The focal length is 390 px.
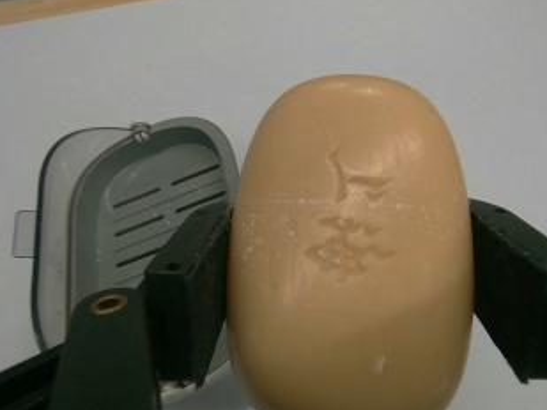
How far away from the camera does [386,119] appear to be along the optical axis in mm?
85

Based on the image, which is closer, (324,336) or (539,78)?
(324,336)

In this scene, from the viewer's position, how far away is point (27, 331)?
19.5cm

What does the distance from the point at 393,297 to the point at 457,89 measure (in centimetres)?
26.6

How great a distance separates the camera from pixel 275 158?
8.7cm

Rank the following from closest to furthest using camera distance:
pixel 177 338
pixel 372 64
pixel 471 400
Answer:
pixel 177 338, pixel 471 400, pixel 372 64

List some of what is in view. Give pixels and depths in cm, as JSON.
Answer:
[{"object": "open grey soap case", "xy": [137, 205], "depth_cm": 19.2}, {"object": "soap bar", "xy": [349, 250], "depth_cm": 7.5}]

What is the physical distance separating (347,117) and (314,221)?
2.6 cm

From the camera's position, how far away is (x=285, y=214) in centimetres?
8.1

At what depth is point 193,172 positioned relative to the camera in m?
0.193

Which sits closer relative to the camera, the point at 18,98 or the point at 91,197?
the point at 91,197

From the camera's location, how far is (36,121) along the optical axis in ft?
0.883

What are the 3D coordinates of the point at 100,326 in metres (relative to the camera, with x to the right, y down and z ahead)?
(-0.027, 0.019, 0.063)

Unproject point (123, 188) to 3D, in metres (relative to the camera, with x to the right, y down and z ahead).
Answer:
(-0.075, -0.008, 0.199)

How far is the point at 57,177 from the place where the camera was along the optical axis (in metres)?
0.177

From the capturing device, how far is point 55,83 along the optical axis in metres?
0.288

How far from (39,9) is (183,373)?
0.369m

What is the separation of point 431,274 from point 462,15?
0.354 meters
